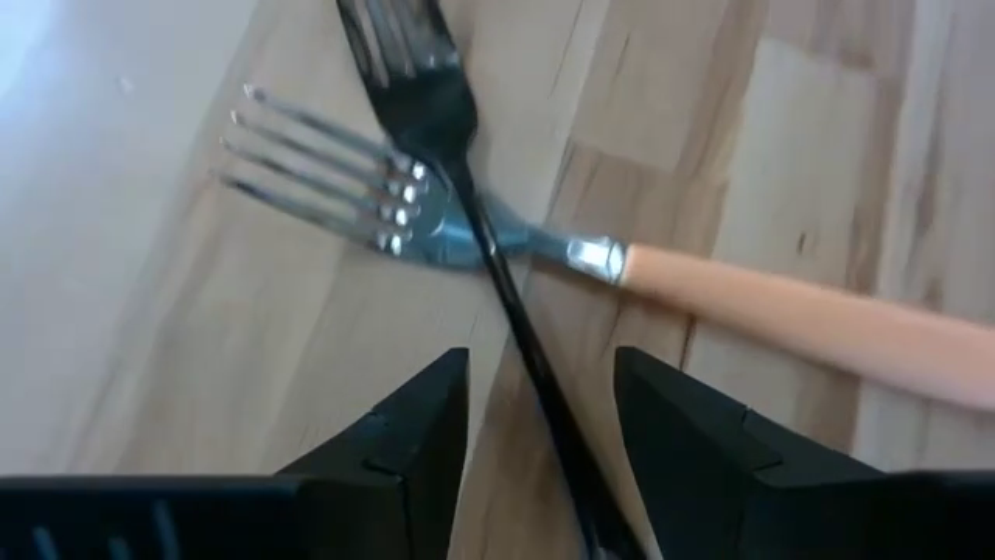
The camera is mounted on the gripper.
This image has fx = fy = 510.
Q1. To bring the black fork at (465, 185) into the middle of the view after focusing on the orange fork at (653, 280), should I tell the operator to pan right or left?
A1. left

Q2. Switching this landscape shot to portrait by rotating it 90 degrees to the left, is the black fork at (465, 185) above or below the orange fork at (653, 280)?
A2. below

